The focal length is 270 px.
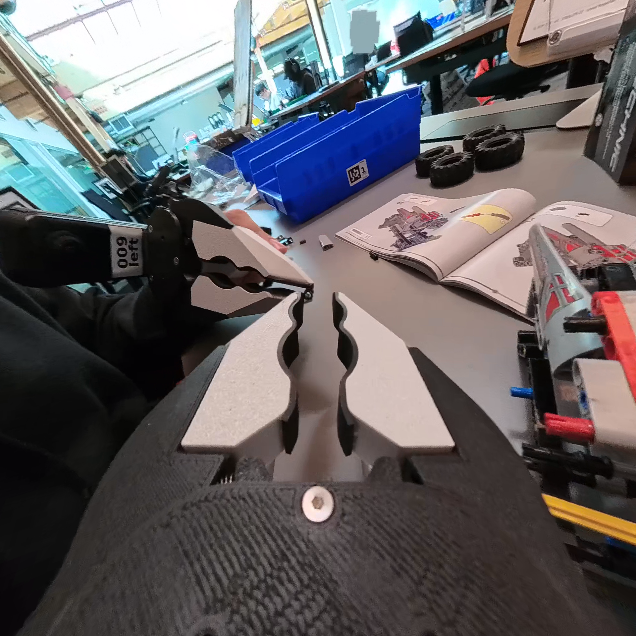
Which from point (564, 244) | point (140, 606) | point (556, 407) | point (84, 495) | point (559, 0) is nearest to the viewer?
point (140, 606)

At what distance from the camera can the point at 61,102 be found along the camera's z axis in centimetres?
418.1

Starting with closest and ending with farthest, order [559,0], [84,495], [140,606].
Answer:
[140,606], [84,495], [559,0]

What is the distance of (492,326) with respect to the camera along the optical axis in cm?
19.1

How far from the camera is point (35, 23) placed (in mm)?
3711

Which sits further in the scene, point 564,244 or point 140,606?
point 564,244

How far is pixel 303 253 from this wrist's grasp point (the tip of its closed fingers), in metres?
0.253

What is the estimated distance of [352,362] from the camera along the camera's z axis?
0.093 metres

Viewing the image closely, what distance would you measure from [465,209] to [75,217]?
13.28 inches

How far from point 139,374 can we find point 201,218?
9.98 inches

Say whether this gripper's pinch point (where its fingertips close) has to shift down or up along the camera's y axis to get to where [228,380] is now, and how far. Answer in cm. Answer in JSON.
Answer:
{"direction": "down", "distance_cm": 3.3}

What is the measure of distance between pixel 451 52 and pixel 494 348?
7.529 ft

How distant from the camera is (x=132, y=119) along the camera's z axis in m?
4.990

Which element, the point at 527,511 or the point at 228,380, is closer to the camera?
the point at 527,511

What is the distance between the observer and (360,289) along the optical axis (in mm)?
280

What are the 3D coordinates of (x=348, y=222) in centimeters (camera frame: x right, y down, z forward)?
(4.7, -14.6, 41.0)

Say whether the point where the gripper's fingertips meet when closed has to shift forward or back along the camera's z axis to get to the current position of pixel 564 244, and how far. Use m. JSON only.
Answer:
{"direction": "forward", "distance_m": 0.054}

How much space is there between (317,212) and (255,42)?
21.228ft

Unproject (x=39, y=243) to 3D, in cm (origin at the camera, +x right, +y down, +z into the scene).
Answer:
(-16.0, -4.3, 15.4)

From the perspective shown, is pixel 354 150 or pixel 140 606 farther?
pixel 354 150

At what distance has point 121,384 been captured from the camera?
0.273 m

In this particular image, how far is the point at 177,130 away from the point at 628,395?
664.5 centimetres

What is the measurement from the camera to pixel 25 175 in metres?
4.076

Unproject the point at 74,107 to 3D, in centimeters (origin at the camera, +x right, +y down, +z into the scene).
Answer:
(-409.5, -354.4, 448.5)

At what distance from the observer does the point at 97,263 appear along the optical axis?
188 mm

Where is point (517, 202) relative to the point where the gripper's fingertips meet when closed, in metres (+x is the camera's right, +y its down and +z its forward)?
(0.190, -0.095, 0.101)

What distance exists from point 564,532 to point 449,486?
8.3 cm
